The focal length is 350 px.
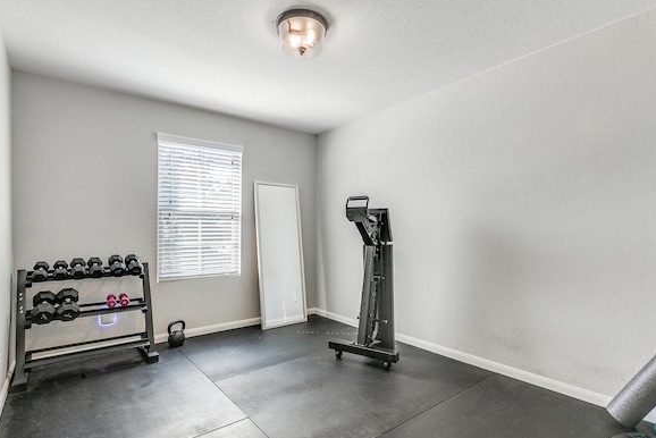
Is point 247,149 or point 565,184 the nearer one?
point 565,184

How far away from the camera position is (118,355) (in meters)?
3.37

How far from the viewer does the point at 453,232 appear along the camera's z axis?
3317 mm

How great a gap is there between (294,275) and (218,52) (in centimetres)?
286

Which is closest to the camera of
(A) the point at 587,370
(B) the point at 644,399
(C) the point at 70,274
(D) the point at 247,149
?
(B) the point at 644,399

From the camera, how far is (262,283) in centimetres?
440

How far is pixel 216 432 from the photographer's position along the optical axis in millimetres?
2132

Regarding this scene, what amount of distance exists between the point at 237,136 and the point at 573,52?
3.47 m

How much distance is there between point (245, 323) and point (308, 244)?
136cm

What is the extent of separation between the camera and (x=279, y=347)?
143 inches

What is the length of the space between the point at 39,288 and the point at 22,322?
0.50m

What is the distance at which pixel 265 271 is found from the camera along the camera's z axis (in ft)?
14.6

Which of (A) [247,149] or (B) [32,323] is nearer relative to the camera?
(B) [32,323]

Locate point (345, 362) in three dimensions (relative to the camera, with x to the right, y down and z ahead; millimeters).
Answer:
(166, 1334, 3231)

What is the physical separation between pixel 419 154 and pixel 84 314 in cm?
344

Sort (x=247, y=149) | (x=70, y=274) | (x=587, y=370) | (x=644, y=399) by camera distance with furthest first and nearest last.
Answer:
1. (x=247, y=149)
2. (x=70, y=274)
3. (x=587, y=370)
4. (x=644, y=399)

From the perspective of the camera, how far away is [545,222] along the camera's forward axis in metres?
2.70

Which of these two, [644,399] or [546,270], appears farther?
[546,270]

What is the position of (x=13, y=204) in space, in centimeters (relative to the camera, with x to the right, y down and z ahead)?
(-275, -13, 305)

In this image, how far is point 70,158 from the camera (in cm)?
333

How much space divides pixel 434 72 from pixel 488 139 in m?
0.77

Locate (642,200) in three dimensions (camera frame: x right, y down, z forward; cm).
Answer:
(207, -12, 225)

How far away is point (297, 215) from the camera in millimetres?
4813
